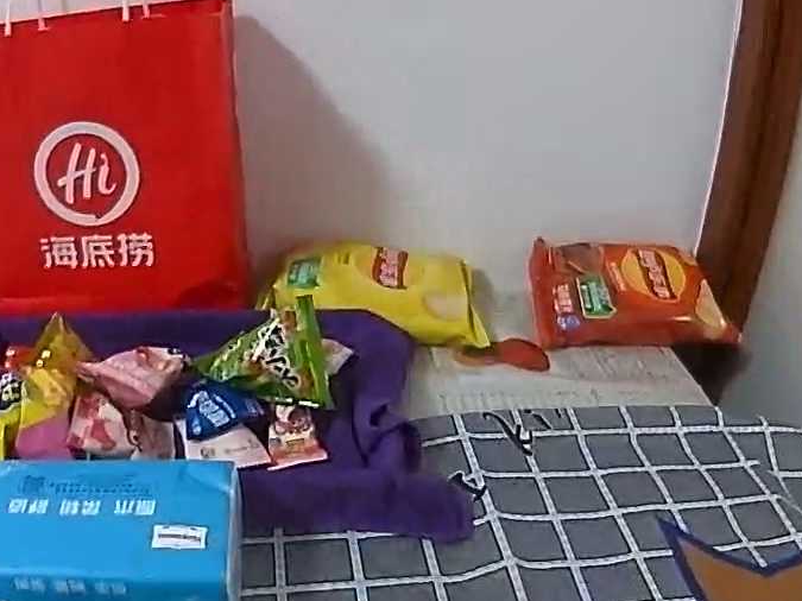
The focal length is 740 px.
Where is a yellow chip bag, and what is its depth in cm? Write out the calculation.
Pixel: (423, 295)
Edges: (276, 276), (474, 304)
Size in pixels = √((474 − 276)² + (304 − 276)²) = 200 px
Real size ≈ 16.7 cm
Distance from the camera = focal length × real size / size in pixels = 740 × 16.7 / 200 = 61.8 cm
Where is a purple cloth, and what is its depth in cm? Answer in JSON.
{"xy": [370, 488], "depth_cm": 41.3}
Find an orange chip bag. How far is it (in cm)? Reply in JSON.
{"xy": [594, 295], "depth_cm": 60.4}
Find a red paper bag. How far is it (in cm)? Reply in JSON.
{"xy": [93, 145], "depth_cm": 50.3}
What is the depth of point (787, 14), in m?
0.473
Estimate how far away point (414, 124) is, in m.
0.602
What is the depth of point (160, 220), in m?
0.537
